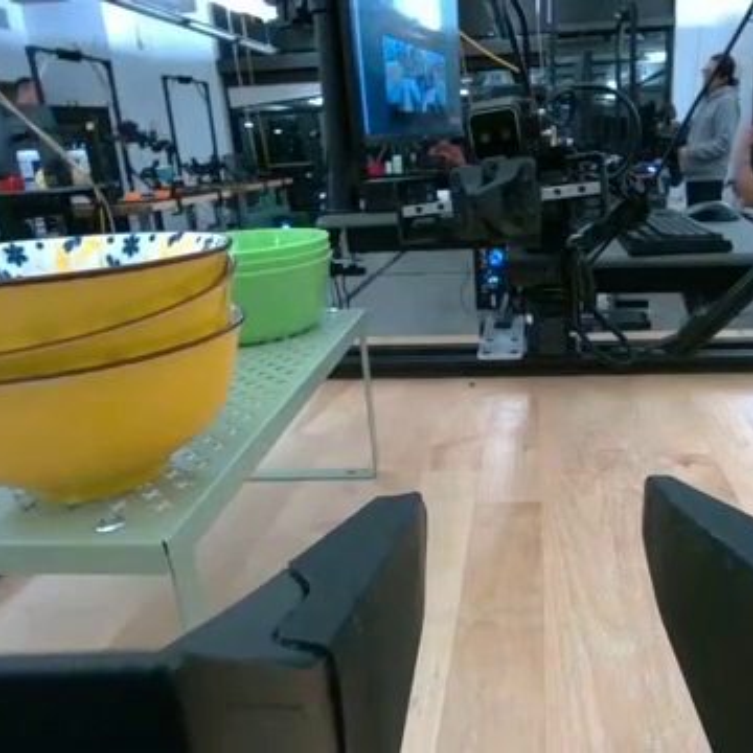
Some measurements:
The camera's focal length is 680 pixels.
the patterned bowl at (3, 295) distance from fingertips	155 mm.
